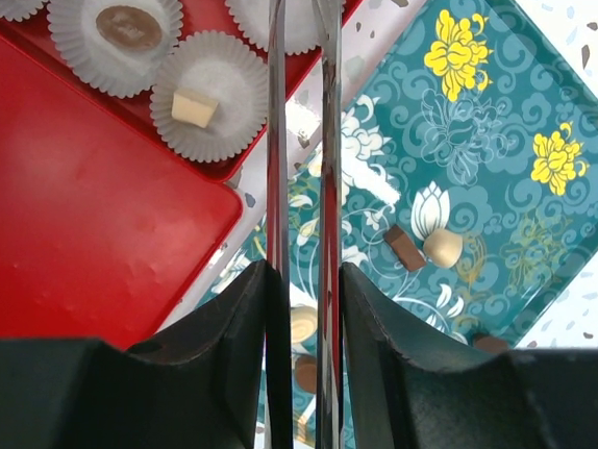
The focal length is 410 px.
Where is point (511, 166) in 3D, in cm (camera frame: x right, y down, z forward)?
(17.6, -4.8, 33.5)

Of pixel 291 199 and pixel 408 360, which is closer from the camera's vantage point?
pixel 408 360

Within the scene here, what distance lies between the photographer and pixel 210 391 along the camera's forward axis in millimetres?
63

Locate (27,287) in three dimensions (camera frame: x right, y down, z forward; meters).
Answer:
(-0.195, 0.045, 0.296)

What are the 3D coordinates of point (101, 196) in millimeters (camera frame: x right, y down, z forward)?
(-138, -20, 288)

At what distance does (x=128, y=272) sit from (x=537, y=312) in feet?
1.17

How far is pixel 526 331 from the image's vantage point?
371 mm

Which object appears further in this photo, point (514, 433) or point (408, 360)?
point (408, 360)

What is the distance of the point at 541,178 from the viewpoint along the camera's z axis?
344 mm

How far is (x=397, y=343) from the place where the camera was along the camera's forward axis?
75 mm

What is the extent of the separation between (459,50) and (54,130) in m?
0.29

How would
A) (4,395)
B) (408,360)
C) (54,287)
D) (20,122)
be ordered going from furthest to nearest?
1. (54,287)
2. (20,122)
3. (408,360)
4. (4,395)

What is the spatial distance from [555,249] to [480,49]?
0.20 m

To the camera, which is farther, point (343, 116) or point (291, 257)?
point (291, 257)

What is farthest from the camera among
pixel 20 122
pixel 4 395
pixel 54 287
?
pixel 54 287

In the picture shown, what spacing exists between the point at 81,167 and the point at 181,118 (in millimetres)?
82

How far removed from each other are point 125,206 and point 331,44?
20.0 cm

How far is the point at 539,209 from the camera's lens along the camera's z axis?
13.87 inches

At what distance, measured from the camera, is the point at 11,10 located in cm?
23.5

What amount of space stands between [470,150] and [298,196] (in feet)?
0.47

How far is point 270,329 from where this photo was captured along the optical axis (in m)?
0.13

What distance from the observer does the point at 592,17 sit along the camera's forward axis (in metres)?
0.32

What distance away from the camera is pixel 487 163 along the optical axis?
33.0 cm
